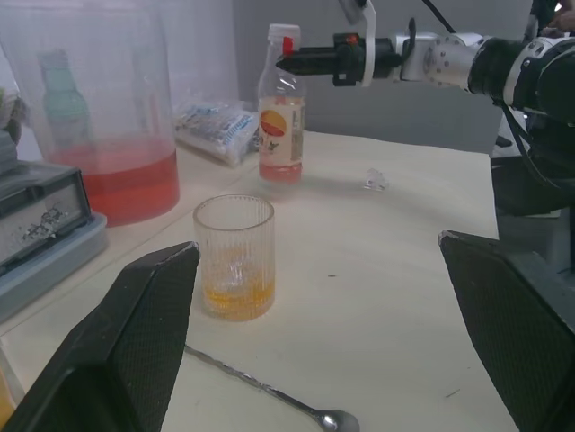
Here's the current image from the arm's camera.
Q: Estimate the true distance between point <89, 73> and point <293, 54>. [inches]
A: ~9.2 inches.
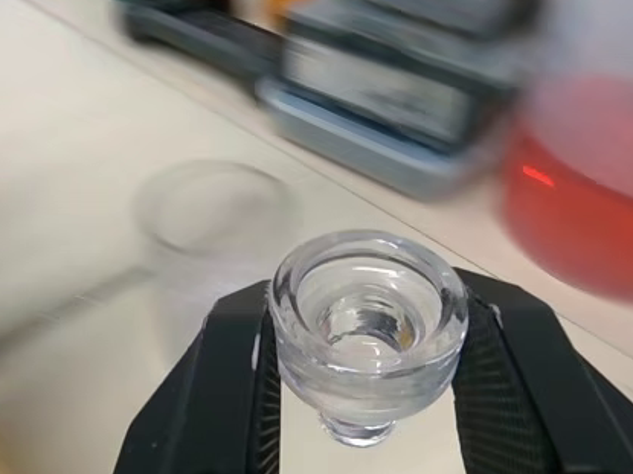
Q: Estimate the true distance between point <551, 269> and point <476, 442>. [inches]
A: ~13.0 inches.
